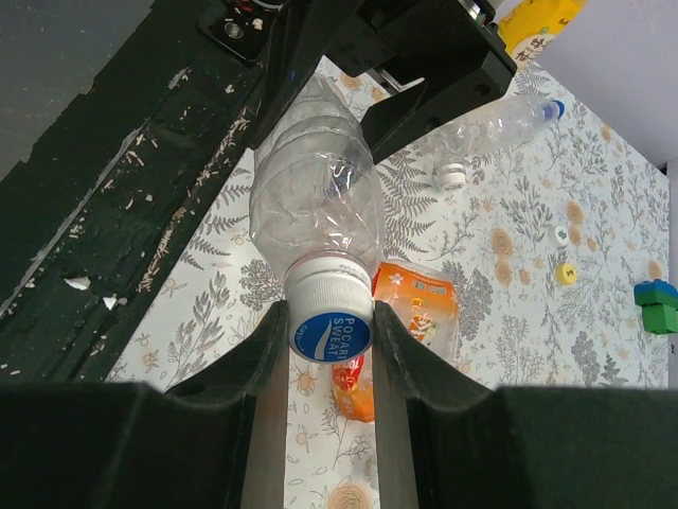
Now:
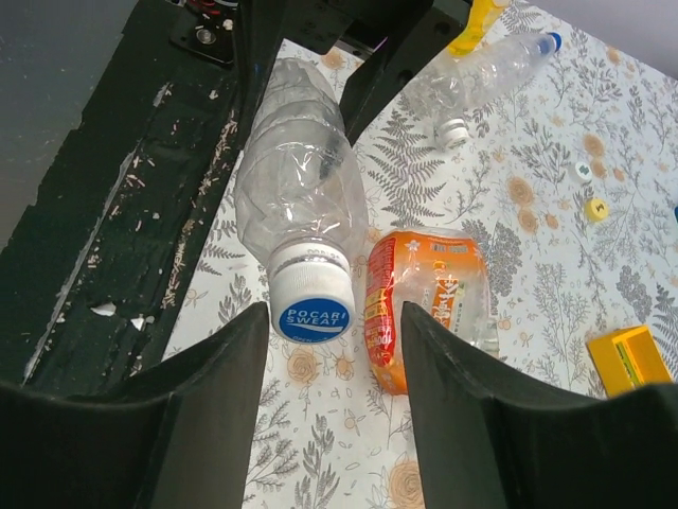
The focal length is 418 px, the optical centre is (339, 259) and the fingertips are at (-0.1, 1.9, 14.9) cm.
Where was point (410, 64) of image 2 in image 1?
[441, 113]
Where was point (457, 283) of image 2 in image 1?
[430, 322]
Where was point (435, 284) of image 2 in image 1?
[410, 320]
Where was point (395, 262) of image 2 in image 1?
[376, 291]
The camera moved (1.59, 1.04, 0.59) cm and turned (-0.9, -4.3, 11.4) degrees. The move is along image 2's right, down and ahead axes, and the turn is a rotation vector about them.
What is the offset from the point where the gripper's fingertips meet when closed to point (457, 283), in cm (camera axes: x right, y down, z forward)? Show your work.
In image 1: (430, 322)
Lens distortion: small
With the camera's turn undone = (430, 322) rotated by (0.9, 4.3, -11.4) degrees = (473, 294)
Parallax in x = 473 − 457 = 16 px
Pixels from centre = 473 − 339 = 134 px
Depth = (focal length × move right − pixels from centre × move ahead) / parallax = (418 × 1.59 − 134 × 0.59) / 16 = (664.62 − 79.06) / 16 = 585.56 / 16 = 36.6 cm
Right of the camera = (x − centre x) × depth / focal length = (457 − 339) × 36.6 / 418 = 10.3 cm
Down from the camera = (y − centre y) × depth / focal length = (283 − 259) × 36.6 / 418 = 2.1 cm
Offset = (right, down, depth) − fingertips = (10.3, 2.1, 36.6) − (-0.1, 1.9, 14.9) = (10.4, 0.2, 21.7) cm
Is that point where the fingertips would close? no
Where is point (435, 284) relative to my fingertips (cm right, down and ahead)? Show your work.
In image 1: (410, 320)
Lens distortion: small, but the parallax is too slight for a reliable depth
Depth ≈ 36.4 cm
Right of the camera = (x − centre x) × depth / focal length = (435 − 339) × 36.4 / 418 = 8.4 cm
Down from the camera = (y − centre y) × depth / focal length = (284 − 259) × 36.4 / 418 = 2.2 cm
Offset = (right, down, depth) − fingertips = (8.4, 2.2, 36.4) − (-0.1, 1.9, 14.9) = (8.5, 0.3, 21.5) cm
Is that point where the fingertips would close? no
